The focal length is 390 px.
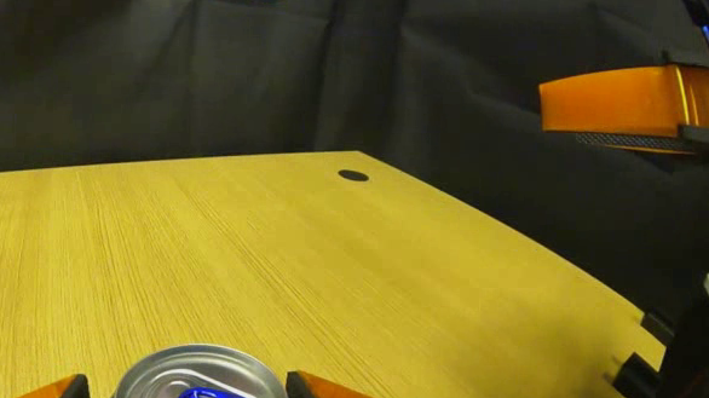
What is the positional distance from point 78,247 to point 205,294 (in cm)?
13.6

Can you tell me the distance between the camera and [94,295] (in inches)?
9.00

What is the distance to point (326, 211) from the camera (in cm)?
48.1

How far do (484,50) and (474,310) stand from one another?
0.65 metres

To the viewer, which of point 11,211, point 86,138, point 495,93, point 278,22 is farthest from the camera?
point 495,93

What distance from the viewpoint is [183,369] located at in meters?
0.11

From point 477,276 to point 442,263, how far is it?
0.05 m

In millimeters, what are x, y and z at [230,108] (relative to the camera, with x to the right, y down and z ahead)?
(-218, -191, 657)

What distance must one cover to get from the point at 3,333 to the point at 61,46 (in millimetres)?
486

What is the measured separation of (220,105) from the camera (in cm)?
64.1

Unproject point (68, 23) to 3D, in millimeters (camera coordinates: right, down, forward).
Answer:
(-386, -312, 392)

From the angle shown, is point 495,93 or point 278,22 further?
point 495,93

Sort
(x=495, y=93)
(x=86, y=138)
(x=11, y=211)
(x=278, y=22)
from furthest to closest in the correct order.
(x=495, y=93) > (x=278, y=22) > (x=86, y=138) > (x=11, y=211)

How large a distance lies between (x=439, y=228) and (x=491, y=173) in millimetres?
380

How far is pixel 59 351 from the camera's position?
0.17m

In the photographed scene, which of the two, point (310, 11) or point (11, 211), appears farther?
point (310, 11)

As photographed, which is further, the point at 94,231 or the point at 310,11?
the point at 310,11

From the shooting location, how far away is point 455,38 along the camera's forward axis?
0.79 meters

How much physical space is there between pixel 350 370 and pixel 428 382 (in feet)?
0.20

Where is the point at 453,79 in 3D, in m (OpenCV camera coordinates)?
(0.244, -0.290, 0.810)

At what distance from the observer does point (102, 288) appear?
0.784 feet

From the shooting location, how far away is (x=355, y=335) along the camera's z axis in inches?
10.90

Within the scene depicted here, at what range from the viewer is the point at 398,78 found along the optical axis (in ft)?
2.90
